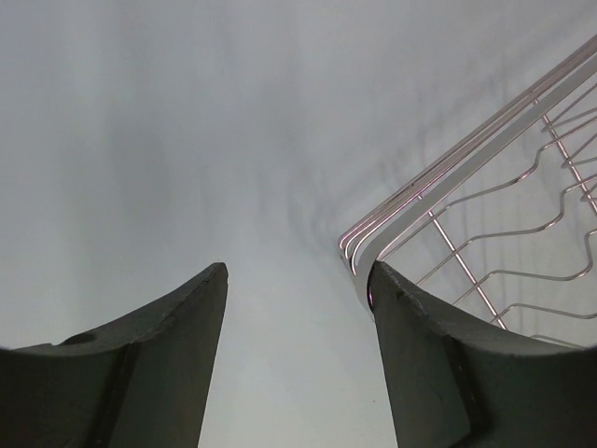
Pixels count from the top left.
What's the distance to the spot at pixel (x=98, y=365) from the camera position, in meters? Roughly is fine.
0.06 m.
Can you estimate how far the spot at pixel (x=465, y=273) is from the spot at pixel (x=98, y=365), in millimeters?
260 mm.
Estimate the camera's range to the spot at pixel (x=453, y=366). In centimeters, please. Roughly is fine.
7 cm.
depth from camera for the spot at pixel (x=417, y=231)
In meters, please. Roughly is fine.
0.26 m.
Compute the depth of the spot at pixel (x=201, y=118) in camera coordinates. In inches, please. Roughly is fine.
9 in.
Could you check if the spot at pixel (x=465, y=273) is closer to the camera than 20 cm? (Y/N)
N.
